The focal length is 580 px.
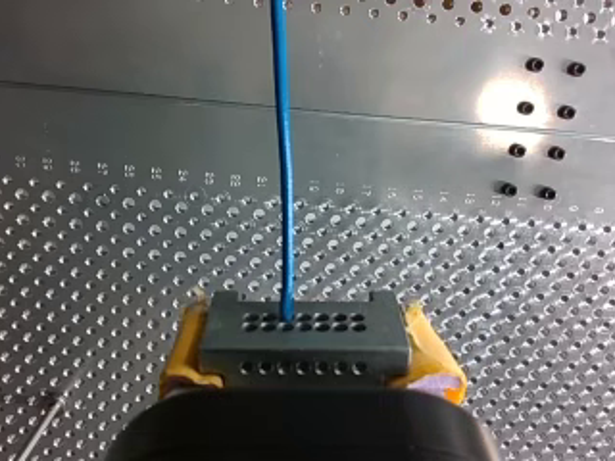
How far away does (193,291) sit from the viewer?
46.2cm

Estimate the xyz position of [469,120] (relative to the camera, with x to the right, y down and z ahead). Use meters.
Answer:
(0.119, -0.081, 0.430)

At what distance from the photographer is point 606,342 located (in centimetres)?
48.6

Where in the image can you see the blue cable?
(281,145)

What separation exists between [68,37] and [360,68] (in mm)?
206

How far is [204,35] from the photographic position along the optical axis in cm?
40.7

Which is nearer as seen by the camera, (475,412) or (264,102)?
(264,102)

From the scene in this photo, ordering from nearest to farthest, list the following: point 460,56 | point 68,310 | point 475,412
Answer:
point 460,56
point 68,310
point 475,412

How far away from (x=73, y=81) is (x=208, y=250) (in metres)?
0.16

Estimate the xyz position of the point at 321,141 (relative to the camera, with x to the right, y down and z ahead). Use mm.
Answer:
(11, -66, 431)

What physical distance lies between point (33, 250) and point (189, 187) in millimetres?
133

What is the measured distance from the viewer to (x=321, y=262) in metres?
0.46

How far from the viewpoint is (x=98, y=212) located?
1.445 feet

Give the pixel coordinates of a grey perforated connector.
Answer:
[306,354]

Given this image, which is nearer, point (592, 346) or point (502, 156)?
point (502, 156)

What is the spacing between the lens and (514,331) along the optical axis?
0.48 m

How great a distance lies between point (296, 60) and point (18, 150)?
21.5 centimetres

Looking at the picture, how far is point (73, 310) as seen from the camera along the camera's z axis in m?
0.46

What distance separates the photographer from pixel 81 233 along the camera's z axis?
445 millimetres
